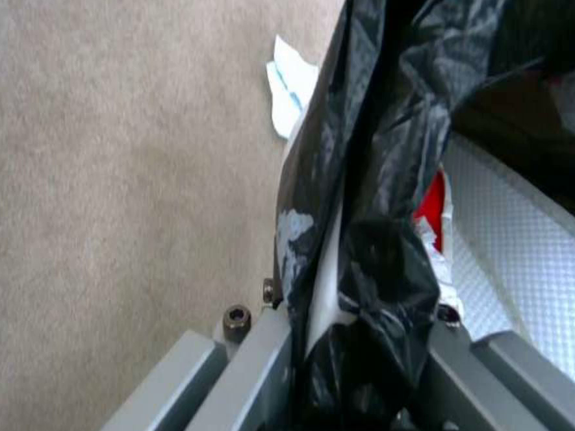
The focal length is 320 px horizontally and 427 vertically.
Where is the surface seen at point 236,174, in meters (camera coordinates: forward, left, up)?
(0.440, 0.070, 0.042)

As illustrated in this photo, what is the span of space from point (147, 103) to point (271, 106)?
0.182 m

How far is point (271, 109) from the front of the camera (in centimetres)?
49.1

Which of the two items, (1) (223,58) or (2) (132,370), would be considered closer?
(2) (132,370)

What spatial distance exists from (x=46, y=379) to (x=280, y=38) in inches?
17.82

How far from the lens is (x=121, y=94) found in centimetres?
36.5

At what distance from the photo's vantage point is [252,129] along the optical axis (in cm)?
46.6

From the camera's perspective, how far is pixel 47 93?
0.324 metres

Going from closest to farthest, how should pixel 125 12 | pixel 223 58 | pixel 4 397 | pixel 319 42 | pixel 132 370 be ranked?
pixel 4 397
pixel 132 370
pixel 125 12
pixel 223 58
pixel 319 42

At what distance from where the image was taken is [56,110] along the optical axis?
1.072ft

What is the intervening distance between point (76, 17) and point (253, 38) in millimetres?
232

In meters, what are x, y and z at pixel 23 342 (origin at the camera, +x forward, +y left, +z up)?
(0.288, 0.243, -0.088)

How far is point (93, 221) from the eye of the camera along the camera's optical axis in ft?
1.091

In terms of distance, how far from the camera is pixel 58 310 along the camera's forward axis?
30.6 centimetres

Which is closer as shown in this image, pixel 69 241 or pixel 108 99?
pixel 69 241

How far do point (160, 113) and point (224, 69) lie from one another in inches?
4.36

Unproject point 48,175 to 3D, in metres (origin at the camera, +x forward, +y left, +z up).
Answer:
(0.315, 0.239, 0.030)

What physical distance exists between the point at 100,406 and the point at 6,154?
8.01 inches

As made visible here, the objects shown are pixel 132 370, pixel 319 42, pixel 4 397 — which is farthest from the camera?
pixel 319 42

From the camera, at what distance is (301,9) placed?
561 mm

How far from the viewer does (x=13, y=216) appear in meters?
0.296

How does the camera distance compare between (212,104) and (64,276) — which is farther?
(212,104)

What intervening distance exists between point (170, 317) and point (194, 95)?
214 millimetres
